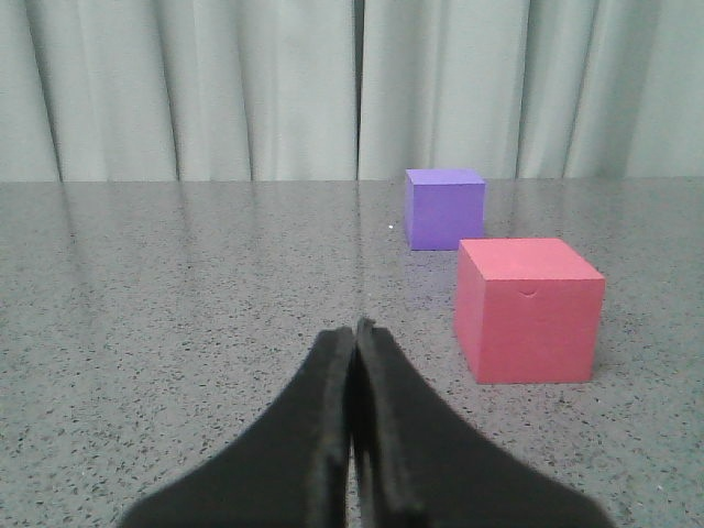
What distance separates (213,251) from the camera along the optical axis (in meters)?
0.478

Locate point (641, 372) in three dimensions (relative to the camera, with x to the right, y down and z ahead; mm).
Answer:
(156, 72, 294)

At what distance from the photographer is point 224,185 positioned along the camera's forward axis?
2.309 ft

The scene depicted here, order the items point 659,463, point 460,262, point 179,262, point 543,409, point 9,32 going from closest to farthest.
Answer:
point 659,463, point 543,409, point 460,262, point 179,262, point 9,32

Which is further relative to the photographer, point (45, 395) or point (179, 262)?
point (179, 262)

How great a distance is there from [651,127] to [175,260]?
0.628m

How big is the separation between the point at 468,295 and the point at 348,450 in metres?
0.221

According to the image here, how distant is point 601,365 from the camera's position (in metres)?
0.300

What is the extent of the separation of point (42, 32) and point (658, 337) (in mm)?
721

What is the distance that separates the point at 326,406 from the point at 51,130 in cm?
74.4

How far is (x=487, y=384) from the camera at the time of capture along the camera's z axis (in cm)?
28.3

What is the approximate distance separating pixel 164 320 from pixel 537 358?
233mm

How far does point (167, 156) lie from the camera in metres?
0.703

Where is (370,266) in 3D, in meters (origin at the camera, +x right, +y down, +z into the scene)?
(0.014, 0.022, 0.438)

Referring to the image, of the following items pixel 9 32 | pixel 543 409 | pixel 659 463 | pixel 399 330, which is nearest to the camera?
pixel 659 463

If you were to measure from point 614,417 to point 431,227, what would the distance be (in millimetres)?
233

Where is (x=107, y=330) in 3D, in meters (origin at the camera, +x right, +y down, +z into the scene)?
(-0.156, 0.058, 0.345)

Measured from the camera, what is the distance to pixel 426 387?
0.091 metres

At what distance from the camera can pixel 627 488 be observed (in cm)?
21.8

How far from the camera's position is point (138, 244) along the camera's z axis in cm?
49.5

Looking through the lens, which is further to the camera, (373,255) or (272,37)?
(272,37)

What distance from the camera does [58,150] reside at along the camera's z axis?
706 millimetres

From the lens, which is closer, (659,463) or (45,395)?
(659,463)
